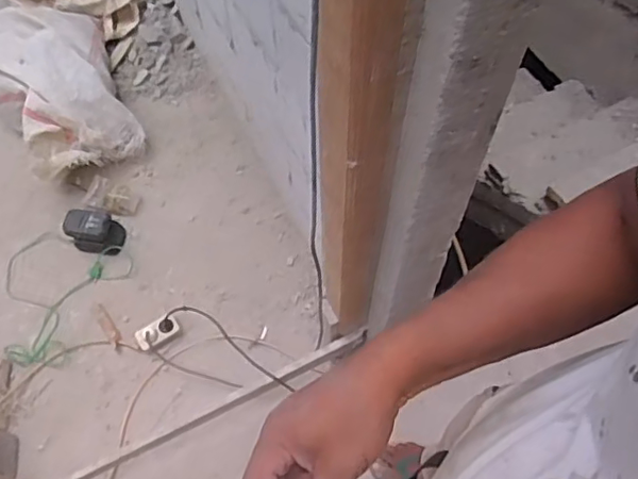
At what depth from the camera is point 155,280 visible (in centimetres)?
161.1

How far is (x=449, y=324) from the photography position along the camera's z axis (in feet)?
1.410

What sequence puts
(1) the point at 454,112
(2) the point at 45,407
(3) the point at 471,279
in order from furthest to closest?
1. (2) the point at 45,407
2. (1) the point at 454,112
3. (3) the point at 471,279

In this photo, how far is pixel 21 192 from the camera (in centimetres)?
172.6

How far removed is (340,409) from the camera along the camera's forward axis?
1.309 ft

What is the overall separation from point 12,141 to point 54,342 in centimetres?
66.2

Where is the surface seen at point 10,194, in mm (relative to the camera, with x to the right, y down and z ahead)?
(-853, -125, 1721)

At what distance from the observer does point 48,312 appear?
1.530m

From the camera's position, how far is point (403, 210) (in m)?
0.837

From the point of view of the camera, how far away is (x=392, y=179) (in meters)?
0.820

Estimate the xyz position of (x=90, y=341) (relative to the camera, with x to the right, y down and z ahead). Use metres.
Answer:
(-0.561, 0.250, 1.523)

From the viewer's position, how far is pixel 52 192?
173.2cm

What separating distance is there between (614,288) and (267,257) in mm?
1223

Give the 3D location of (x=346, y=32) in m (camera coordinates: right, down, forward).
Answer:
(0.027, -0.202, 0.600)

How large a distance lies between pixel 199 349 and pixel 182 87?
0.845 m

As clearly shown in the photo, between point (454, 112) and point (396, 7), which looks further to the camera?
point (454, 112)

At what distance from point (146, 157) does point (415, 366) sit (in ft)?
4.851

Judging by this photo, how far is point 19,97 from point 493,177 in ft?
5.148

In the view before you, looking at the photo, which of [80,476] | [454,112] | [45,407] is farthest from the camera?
[45,407]

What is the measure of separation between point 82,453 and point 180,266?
1.652ft

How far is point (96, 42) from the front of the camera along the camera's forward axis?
1841 millimetres

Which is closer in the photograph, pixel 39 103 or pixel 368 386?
pixel 368 386

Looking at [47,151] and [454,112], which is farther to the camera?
[47,151]
